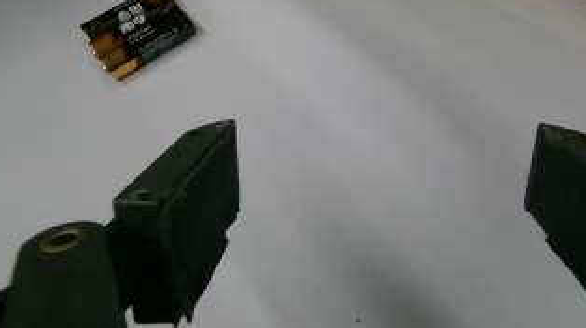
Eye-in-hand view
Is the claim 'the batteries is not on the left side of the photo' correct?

no

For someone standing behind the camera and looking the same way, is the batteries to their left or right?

left

